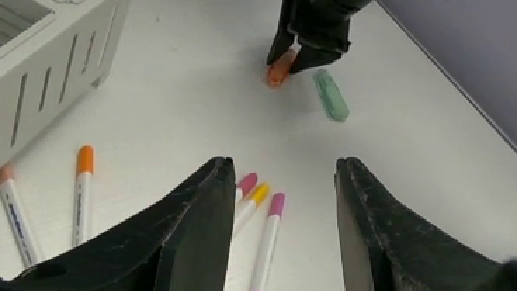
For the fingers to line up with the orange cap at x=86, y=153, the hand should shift 186 mm left.
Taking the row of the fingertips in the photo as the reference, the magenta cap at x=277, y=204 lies below it.
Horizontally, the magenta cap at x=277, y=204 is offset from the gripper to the left.
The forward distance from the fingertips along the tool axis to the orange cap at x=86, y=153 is 191 mm.
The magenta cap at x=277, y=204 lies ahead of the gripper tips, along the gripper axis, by 185 mm.
